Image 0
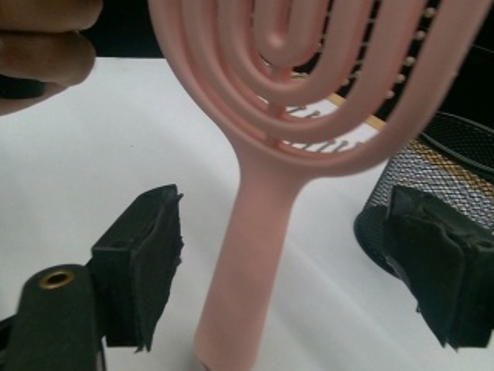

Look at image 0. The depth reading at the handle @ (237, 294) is 12.5 centimeters.
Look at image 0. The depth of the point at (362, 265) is 24.1 centimeters.
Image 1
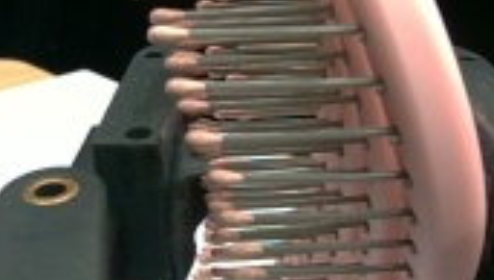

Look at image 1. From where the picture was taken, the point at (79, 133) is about 48.5 centimeters away.
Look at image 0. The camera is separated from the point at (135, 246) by 7.0 centimeters.
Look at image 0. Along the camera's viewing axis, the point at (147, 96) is 38.0 centimeters out.
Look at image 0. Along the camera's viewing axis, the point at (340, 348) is 18.3 centimeters out.
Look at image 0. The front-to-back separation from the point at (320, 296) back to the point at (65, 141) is 6.9 centimeters.
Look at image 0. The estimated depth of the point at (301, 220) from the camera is 26.7 centimeters.
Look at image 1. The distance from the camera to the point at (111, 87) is 57.9 centimeters.
